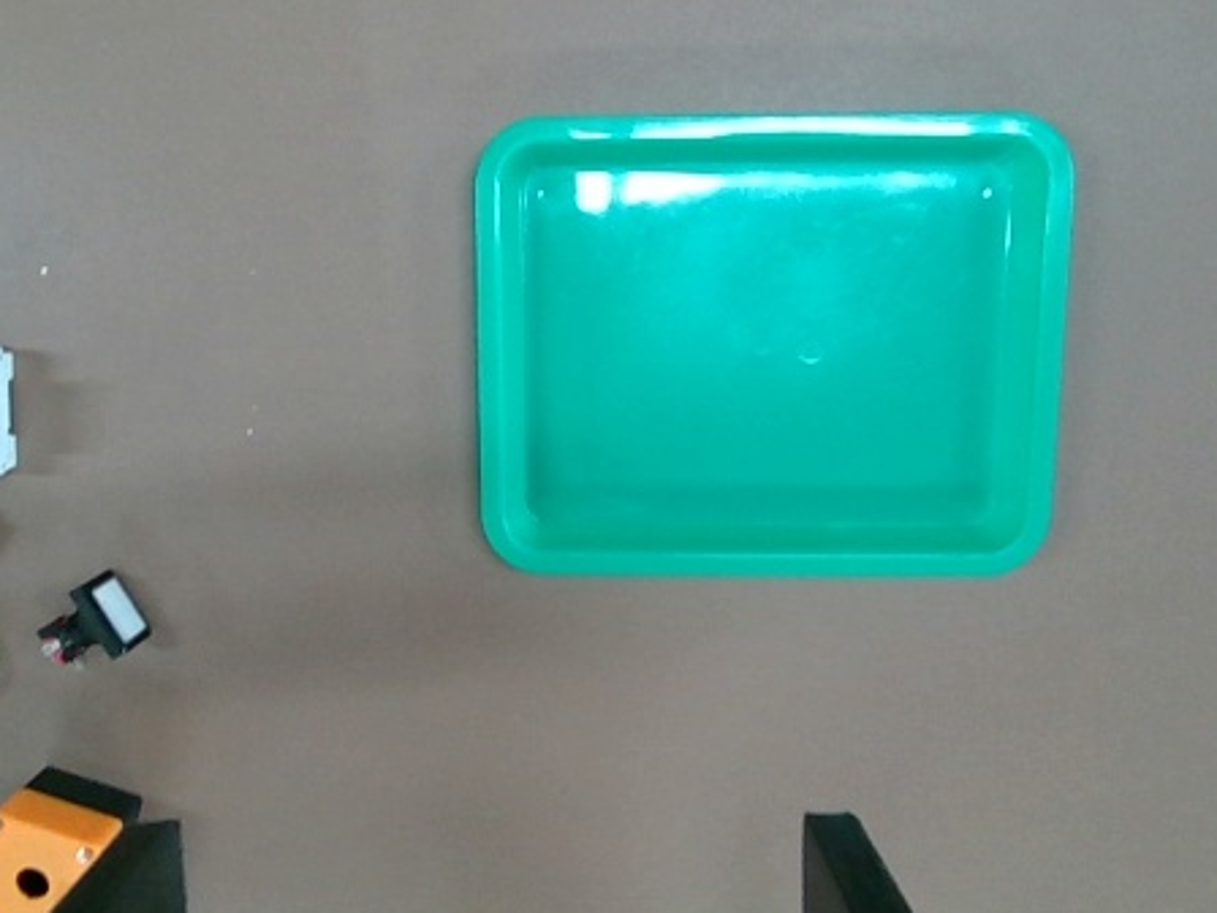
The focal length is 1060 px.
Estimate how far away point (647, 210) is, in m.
0.616
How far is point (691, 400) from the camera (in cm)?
63.4
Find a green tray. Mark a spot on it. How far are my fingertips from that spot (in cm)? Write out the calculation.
Where the fingertips would meet: pixel (494, 835), depth ≈ 16.4 cm
Green tray: pixel (503, 341), depth ≈ 61.8 cm
Forward = object depth - fingertip depth = 61.8 - 16.4 = 45.4 cm
Right of the fingertips ≈ -2.4 cm
Down from the fingertips ≈ -12.5 cm
Total distance = √(forward² + right² + down²) = √(45.4² + (-2.4)² + (-12.5)²) = 47.2 cm
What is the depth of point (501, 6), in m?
0.600
